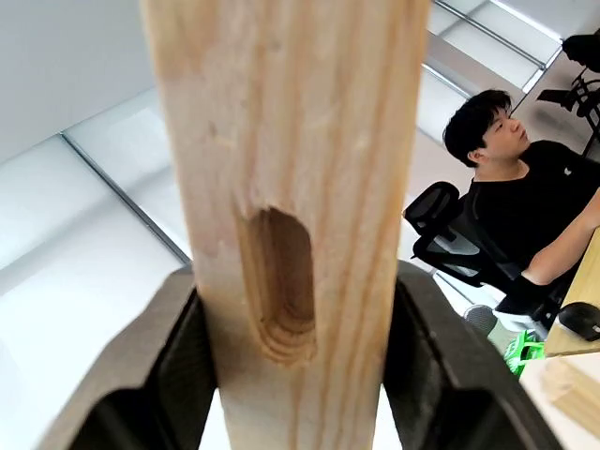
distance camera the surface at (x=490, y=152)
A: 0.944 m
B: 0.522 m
A
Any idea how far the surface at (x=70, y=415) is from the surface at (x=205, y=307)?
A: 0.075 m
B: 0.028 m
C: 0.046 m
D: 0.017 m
B
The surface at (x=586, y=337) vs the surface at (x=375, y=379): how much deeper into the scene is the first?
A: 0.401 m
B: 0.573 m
A
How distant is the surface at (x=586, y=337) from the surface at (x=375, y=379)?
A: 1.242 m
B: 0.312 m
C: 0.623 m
C
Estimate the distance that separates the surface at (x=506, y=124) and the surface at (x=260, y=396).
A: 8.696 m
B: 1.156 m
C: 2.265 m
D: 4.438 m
B
